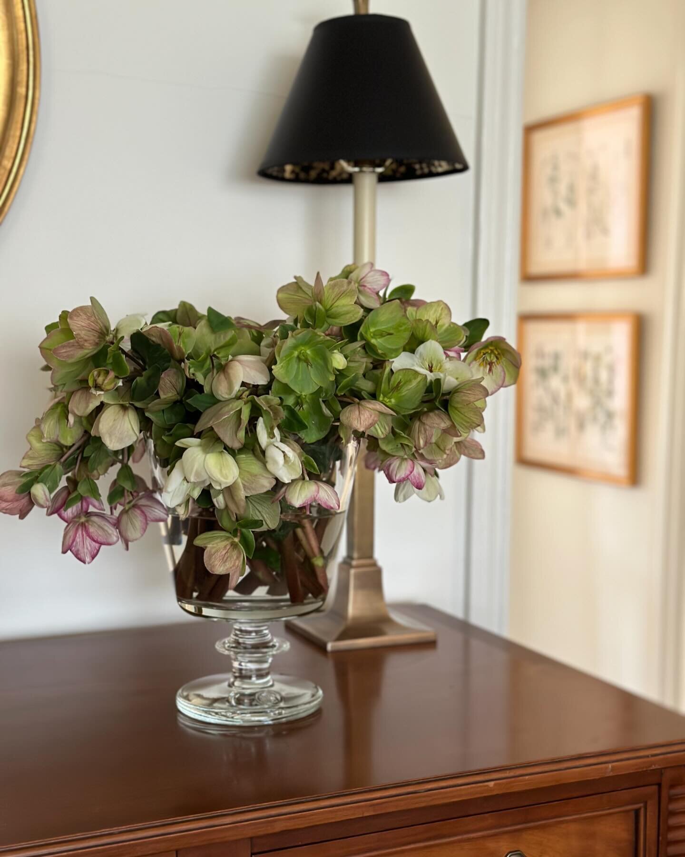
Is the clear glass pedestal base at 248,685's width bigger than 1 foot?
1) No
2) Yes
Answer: 1
